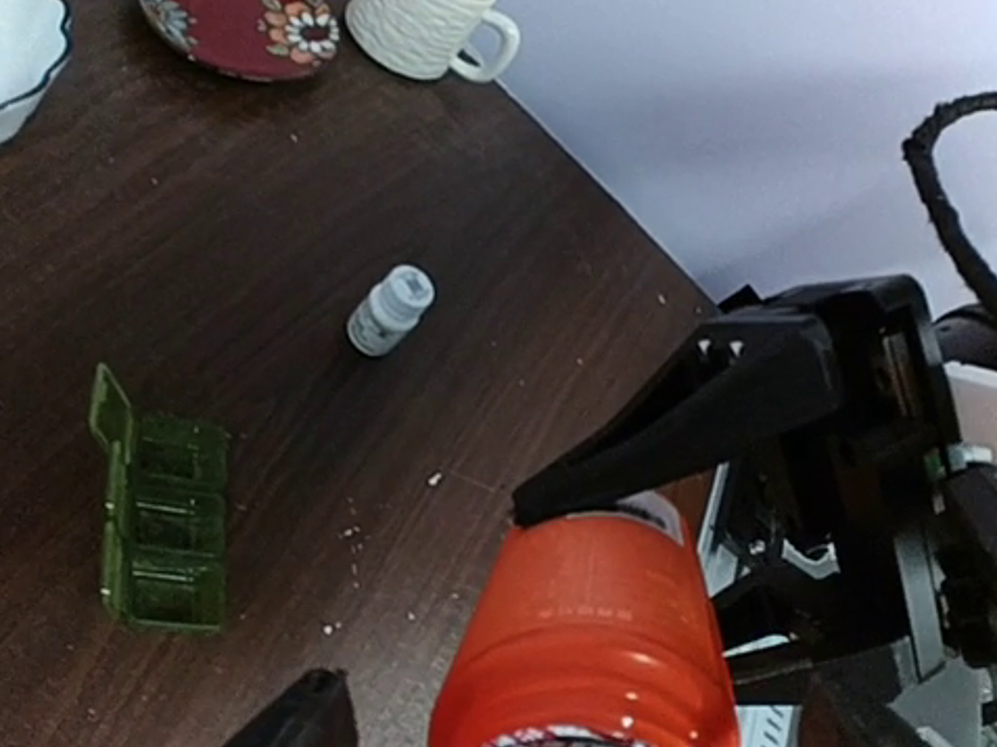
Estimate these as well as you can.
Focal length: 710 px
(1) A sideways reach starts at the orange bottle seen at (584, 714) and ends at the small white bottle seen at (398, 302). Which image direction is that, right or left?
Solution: left
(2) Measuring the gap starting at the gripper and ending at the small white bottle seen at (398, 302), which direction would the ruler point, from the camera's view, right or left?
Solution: left
